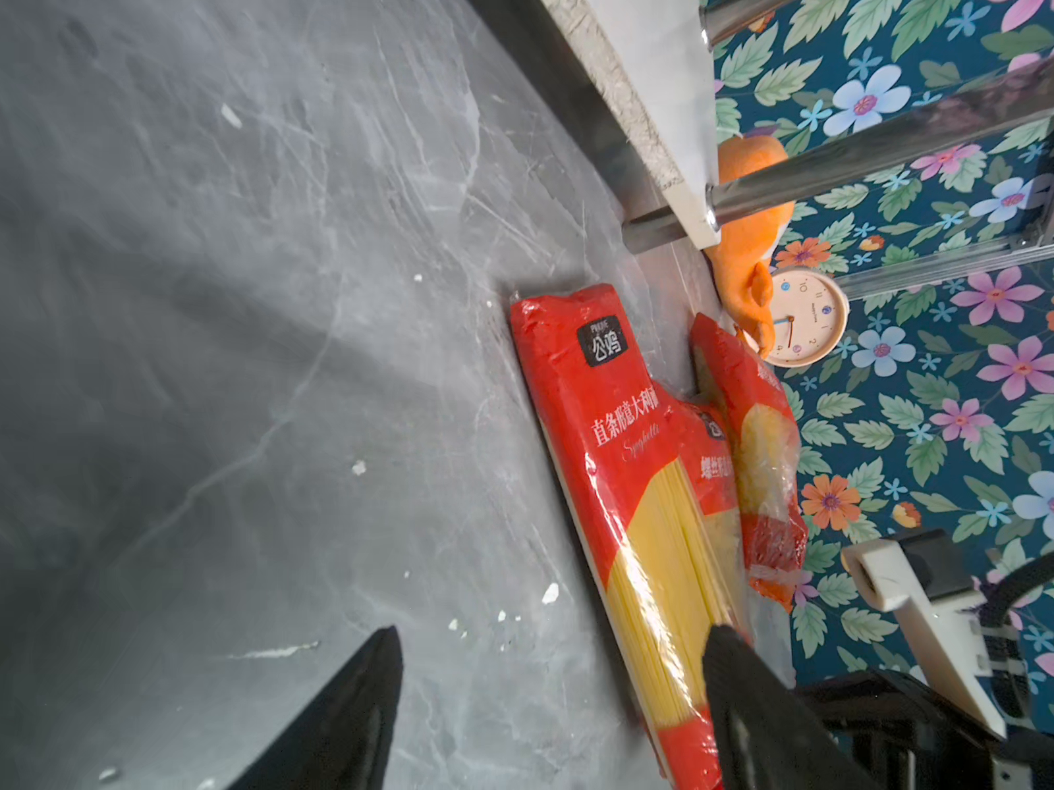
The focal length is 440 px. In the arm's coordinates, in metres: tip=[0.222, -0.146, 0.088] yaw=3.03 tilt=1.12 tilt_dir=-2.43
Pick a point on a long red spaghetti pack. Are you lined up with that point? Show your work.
Long red spaghetti pack: pixel (603, 409)
Going straight down, the gripper lands at: (345, 615)
Error right in the image: about 0.103 m
Error up in the image: about 0.076 m
Image right, in the arm's axes = (cos(yaw), sin(yaw)) = (cos(3.03), sin(3.03)) = (-0.994, 0.111)
Image up, in the arm's axes = (-sin(yaw), cos(yaw)) = (-0.111, -0.994)
Move = error right * image right + error up * image up = 0.103 * (-0.994, 0.111) + 0.076 * (-0.111, -0.994) = (-0.111, -0.064) m
Target = tip + move = (0.222, -0.146) + (-0.111, -0.064) = (0.111, -0.210) m
Length of the move = sqrt((-0.111)^2 + (-0.064)^2) = 0.128 m
Lined up (within 0.02 m)? 0.128 >= 0.02, so no
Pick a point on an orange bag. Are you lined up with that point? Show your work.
Orange bag: pixel (739, 385)
Going straight down, the gripper lands at: (345, 615)
Error right in the image: about 0.310 m
Error up in the image: about 0.133 m
Image right, in the arm's axes = (cos(yaw), sin(yaw)) = (cos(3.03), sin(3.03)) = (-0.994, 0.111)
Image up, in the arm's axes = (-sin(yaw), cos(yaw)) = (-0.111, -0.994)
Move = error right * image right + error up * image up = 0.310 * (-0.994, 0.111) + 0.133 * (-0.111, -0.994) = (-0.323, -0.098) m
Target = tip + move = (0.222, -0.146) + (-0.323, -0.098) = (-0.101, -0.244) m
Length of the move = sqrt((-0.323)^2 + (-0.098)^2) = 0.338 m
Lined up (within 0.02 m)? 0.338 >= 0.02, so no
